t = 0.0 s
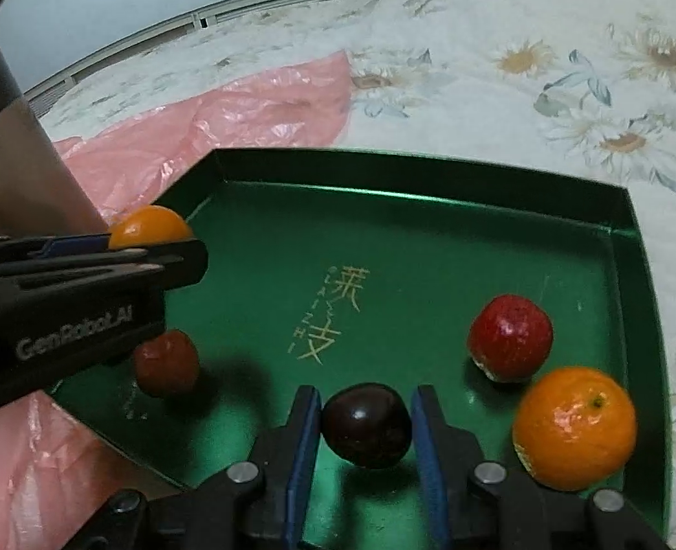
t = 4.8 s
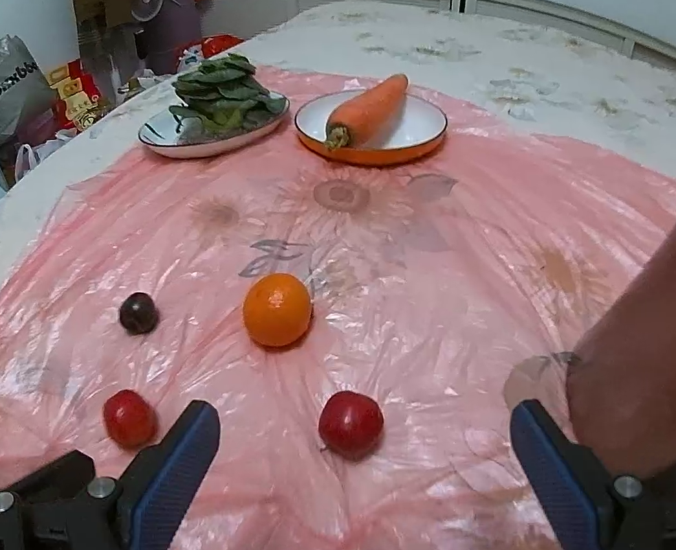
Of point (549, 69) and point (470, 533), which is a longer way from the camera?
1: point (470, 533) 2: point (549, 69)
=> 2
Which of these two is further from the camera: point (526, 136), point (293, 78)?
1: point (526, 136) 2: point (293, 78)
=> 2
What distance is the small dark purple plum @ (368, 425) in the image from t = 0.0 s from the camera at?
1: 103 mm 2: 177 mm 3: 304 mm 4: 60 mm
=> 1
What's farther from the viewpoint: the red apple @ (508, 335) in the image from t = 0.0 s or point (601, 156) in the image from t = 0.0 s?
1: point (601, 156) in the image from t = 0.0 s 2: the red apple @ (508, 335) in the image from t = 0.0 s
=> 1
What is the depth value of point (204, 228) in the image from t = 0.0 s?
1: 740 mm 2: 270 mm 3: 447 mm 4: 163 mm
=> 2
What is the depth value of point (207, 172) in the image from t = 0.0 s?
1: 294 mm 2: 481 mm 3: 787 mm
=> 1
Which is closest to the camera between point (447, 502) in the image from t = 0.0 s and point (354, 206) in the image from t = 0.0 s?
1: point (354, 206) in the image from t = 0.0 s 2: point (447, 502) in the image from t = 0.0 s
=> 2
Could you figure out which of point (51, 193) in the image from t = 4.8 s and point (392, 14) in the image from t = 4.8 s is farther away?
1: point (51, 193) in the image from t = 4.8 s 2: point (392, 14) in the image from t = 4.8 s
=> 2
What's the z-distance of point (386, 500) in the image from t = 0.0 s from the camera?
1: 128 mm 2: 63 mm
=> 1
